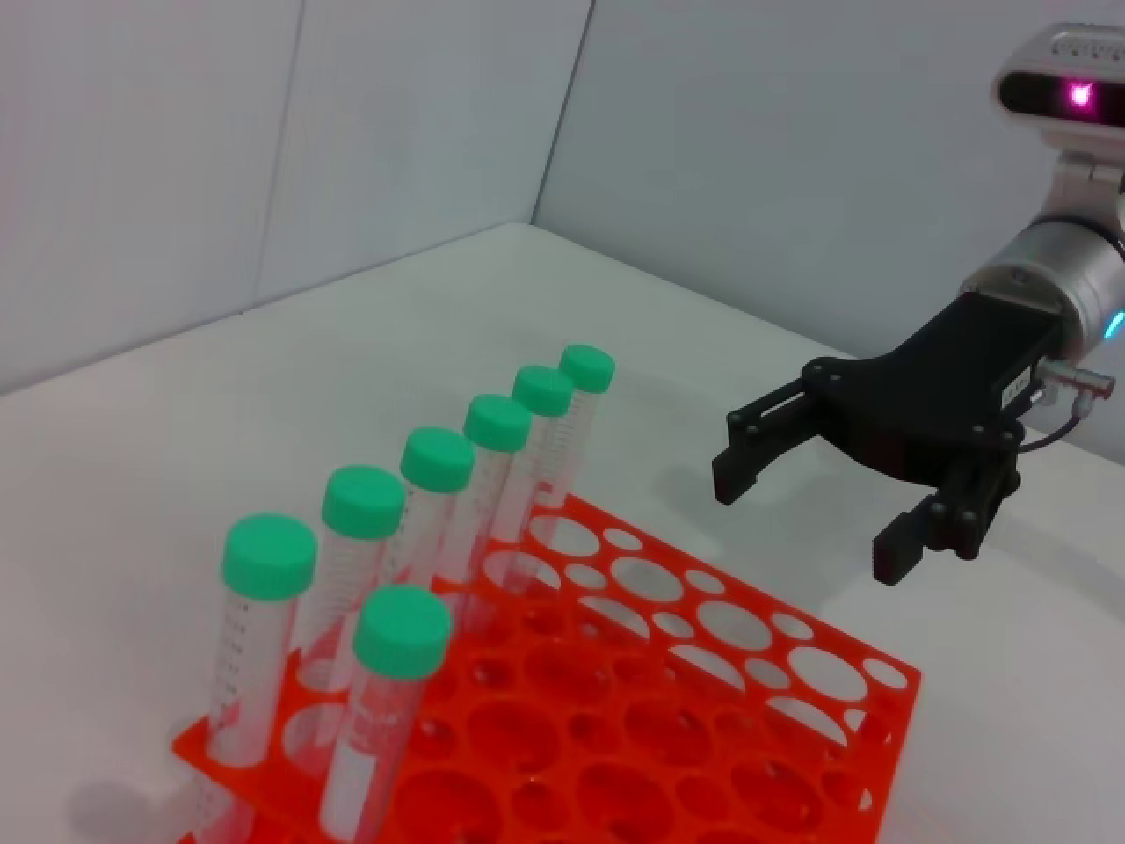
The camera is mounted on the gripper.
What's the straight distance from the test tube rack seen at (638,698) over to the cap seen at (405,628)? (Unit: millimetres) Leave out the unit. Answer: 128
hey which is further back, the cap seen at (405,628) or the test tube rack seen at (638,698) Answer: test tube rack
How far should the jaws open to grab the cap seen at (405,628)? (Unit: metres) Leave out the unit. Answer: 0.019
